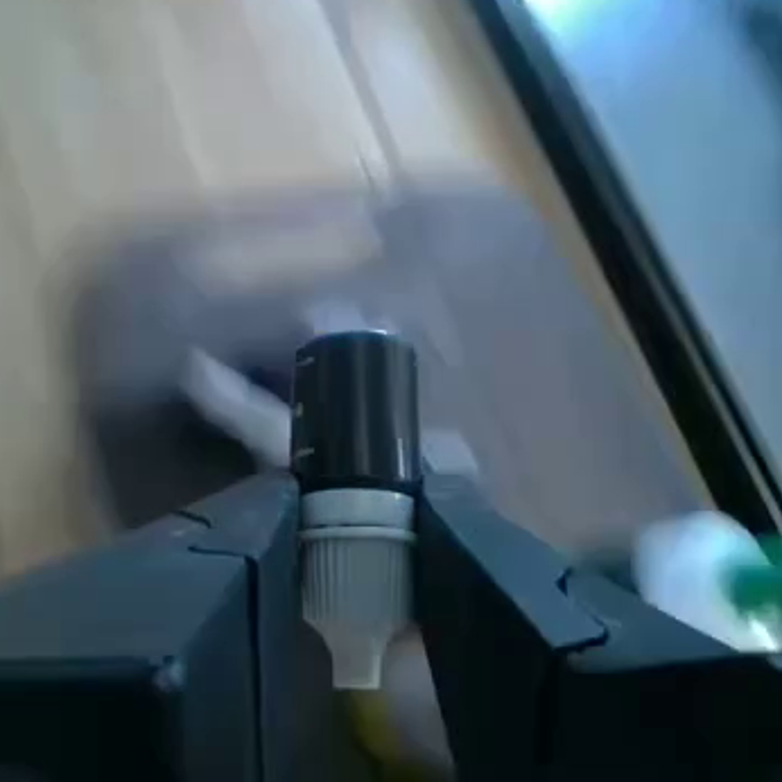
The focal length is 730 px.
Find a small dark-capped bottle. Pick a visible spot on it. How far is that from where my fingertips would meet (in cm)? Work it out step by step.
Where the fingertips would meet: at (363, 498), depth ≈ 10.9 cm
Small dark-capped bottle: at (358, 478), depth ≈ 9.5 cm
Forward = object depth - fingertip depth = 9.5 - 10.9 = -1.4 cm
Right of the fingertips ≈ -0.2 cm
Down from the fingertips ≈ -0.5 cm
Distance = √(forward² + right² + down²) = √((-1.4)² + (-0.2)² + (-0.5)²) = 1.5 cm
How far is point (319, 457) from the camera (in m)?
0.098
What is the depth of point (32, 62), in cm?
26.7
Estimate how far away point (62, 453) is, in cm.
21.1
